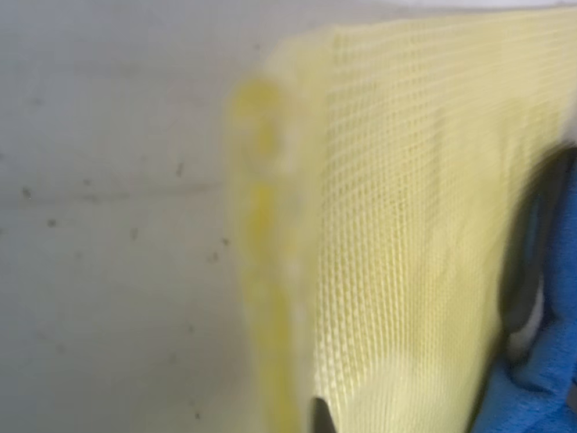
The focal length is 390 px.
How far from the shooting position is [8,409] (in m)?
0.072

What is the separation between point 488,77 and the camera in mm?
124

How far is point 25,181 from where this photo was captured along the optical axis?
0.063 metres

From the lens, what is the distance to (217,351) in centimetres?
9.6

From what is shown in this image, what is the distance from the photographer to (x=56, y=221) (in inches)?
2.66

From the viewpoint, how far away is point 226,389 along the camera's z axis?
10.1 centimetres

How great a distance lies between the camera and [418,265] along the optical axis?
124mm

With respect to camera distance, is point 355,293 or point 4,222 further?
point 355,293

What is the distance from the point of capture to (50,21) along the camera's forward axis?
5.9 centimetres

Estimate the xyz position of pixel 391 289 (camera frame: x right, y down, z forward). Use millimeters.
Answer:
(32, 21, 120)

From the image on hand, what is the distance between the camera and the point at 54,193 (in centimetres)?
6.6

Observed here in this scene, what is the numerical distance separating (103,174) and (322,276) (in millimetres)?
59

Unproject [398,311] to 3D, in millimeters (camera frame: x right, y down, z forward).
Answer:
(36, 28, 125)

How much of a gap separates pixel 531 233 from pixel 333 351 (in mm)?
125

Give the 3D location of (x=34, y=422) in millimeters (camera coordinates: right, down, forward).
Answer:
(-46, 35, 76)

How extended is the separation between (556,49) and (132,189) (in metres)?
0.168

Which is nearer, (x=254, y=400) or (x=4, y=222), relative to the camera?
(x=4, y=222)

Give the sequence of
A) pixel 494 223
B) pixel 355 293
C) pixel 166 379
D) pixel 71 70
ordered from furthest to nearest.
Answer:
pixel 494 223 > pixel 355 293 > pixel 166 379 > pixel 71 70

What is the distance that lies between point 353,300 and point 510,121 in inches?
3.48

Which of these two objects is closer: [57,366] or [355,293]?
[57,366]

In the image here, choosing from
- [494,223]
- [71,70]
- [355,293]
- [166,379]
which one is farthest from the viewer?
[494,223]

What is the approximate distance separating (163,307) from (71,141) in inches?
1.43
